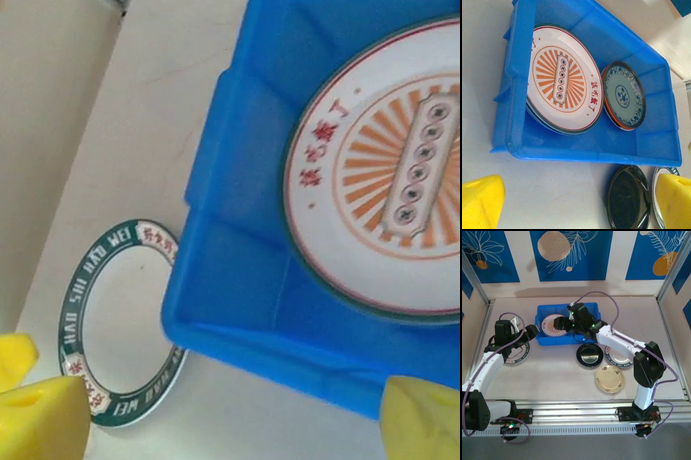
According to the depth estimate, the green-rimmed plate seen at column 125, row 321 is 418 mm from the camera.
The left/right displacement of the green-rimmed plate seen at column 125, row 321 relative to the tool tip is 98 mm to the left.
